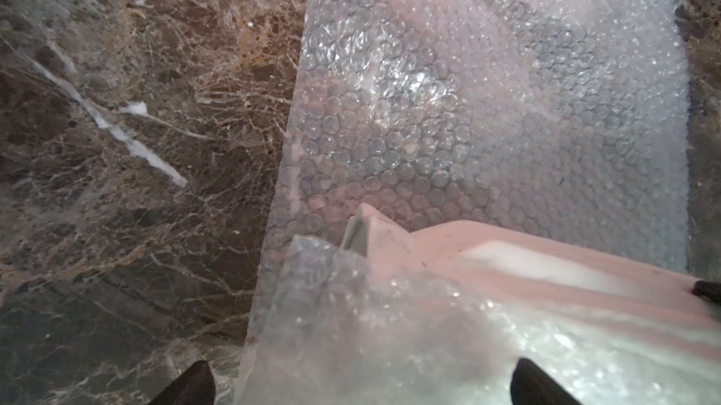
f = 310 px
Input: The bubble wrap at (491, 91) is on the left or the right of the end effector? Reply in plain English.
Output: Horizontally, the bubble wrap at (491, 91) is offset from the gripper to the right.
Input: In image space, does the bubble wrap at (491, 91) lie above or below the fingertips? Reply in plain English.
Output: In the photo, the bubble wrap at (491, 91) is above the fingertips.
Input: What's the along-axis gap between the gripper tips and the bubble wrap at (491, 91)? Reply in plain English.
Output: Looking down the gripper's axis, the fingertips are behind the bubble wrap at (491, 91) by 0.153 meters.
